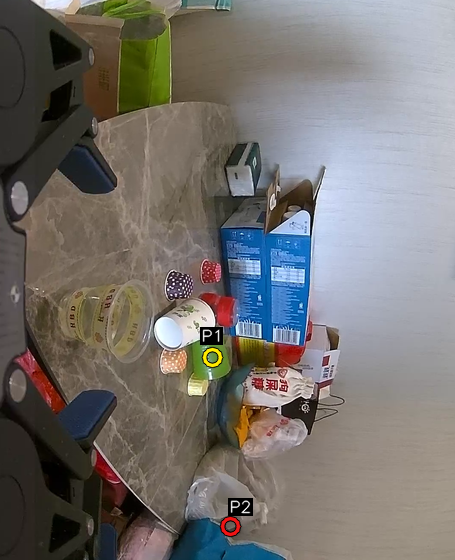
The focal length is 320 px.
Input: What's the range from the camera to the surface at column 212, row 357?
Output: 23 inches.
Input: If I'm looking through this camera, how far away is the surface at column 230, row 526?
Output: 27 inches.
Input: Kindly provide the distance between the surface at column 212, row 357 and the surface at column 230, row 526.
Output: 22 inches.
